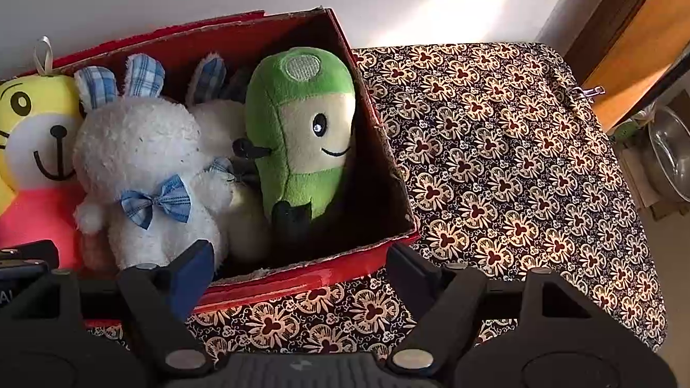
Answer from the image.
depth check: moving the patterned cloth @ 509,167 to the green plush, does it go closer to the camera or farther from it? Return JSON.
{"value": "closer"}
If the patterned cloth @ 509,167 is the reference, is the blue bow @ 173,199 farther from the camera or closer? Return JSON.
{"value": "closer"}
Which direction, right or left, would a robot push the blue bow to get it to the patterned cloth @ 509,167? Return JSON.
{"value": "right"}
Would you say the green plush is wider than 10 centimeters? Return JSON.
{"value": false}
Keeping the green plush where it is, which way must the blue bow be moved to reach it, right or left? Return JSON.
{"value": "right"}
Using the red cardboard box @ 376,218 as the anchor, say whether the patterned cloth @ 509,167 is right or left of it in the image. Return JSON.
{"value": "right"}
